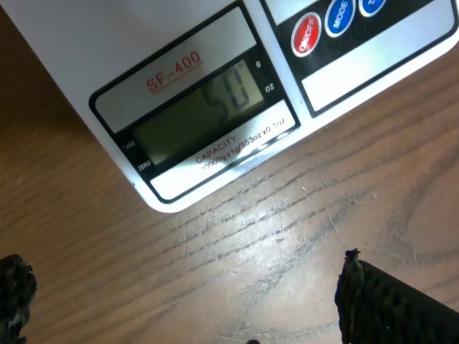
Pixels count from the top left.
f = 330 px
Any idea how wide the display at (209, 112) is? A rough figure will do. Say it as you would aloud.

Two centimetres.

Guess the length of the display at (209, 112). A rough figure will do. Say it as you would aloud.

Five centimetres.

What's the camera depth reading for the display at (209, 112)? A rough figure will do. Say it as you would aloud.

Thirteen centimetres.

